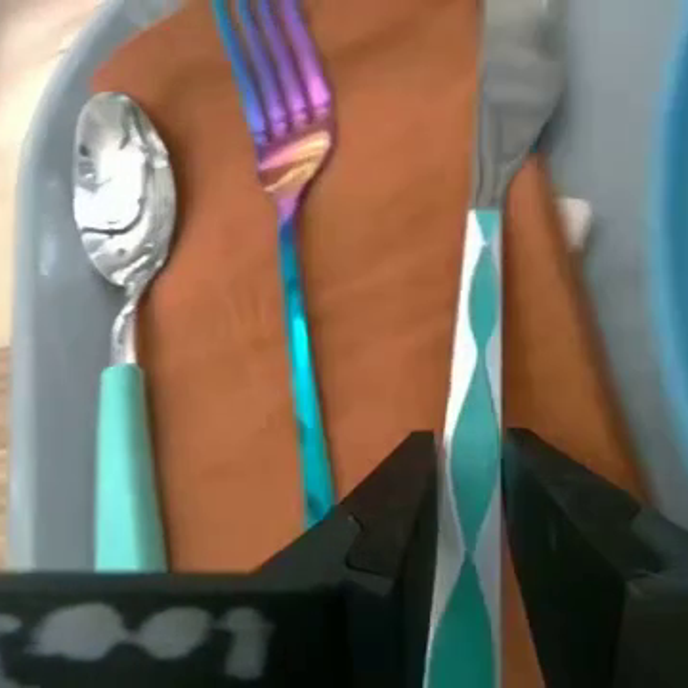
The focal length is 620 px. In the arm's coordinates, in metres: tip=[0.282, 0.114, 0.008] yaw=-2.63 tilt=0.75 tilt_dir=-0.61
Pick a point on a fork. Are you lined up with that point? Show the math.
Fork: at (276, 67)
Spot straight below the gripper: (502, 470)
Offset right in the image ≈ -0.054 m
Offset up in the image ≈ 0.110 m
Image right, in the arm's axes = (cos(yaw), sin(yaw)) = (cos(-2.63), sin(-2.63)) = (-0.872, -0.490)
Image up, in the arm's axes = (-sin(yaw), cos(yaw)) = (0.490, -0.872)
Move = offset right × image right + offset up × image up = -0.054 × (-0.872, -0.490) + 0.110 × (0.490, -0.872) = (0.101, -0.069) m
Goal = tip + move = (0.282, 0.114) + (0.101, -0.069) = (0.383, 0.045) m
Length of the move = √(0.101² + (-0.069)²) = 0.122 m
Lined up (within 0.02 m)? 0.122 ≥ 0.02, so no
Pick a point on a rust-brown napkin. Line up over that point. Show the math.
Rust-brown napkin: at (383, 220)
Spot straight below the gripper: (502, 470)
Offset right in the image ≈ -0.026 m
Offset up in the image ≈ 0.060 m
Image right, in the arm's axes = (cos(yaw), sin(yaw)) = (cos(-2.63), sin(-2.63)) = (-0.872, -0.490)
Image up, in the arm's axes = (-sin(yaw), cos(yaw)) = (0.490, -0.872)
Move = offset right × image right + offset up × image up = -0.026 × (-0.872, -0.490) + 0.060 × (0.490, -0.872) = (0.052, -0.040) m
Goal = tip + move = (0.282, 0.114) + (0.052, -0.040) = (0.334, 0.074) m
Length of the move = √(0.052² + (-0.040)²) = 0.066 m
Lined up to begin with (within 0.02 m)? 0.066 ≥ 0.02, so no
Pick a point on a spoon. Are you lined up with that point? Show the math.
Spoon: at (123, 172)
Spot straight below the gripper: (502, 470)
Offset right in the image ≈ -0.105 m
Offset up in the image ≈ 0.089 m
Image right, in the arm's axes = (cos(yaw), sin(yaw)) = (cos(-2.63), sin(-2.63)) = (-0.872, -0.490)
Image up, in the arm's axes = (-sin(yaw), cos(yaw)) = (0.490, -0.872)
Move = offset right × image right + offset up × image up = -0.105 × (-0.872, -0.490) + 0.089 × (0.490, -0.872) = (0.135, -0.026) m
Goal = tip + move = (0.282, 0.114) + (0.135, -0.026) = (0.417, 0.088) m
Length of the move = √(0.135² + (-0.026)²) = 0.137 m
Lined up (within 0.02 m)? 0.137 ≥ 0.02, so no
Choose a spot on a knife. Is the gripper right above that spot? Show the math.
Knife: at (522, 56)
Spot straight below the gripper: (502, 470)
Offset right in the image ≈ 0.012 m
Offset up in the image ≈ 0.092 m
Image right, in the arm's axes = (cos(yaw), sin(yaw)) = (cos(-2.63), sin(-2.63)) = (-0.872, -0.490)
Image up, in the arm's axes = (-sin(yaw), cos(yaw)) = (0.490, -0.872)
Move = offset right × image right + offset up × image up = 0.012 × (-0.872, -0.490) + 0.092 × (0.490, -0.872) = (0.035, -0.086) m
Goal = tip + move = (0.282, 0.114) + (0.035, -0.086) = (0.317, 0.028) m
Length of the move = √(0.035² + (-0.086)²) = 0.093 m
Lined up (within 0.02 m)? 0.093 ≥ 0.02, so no
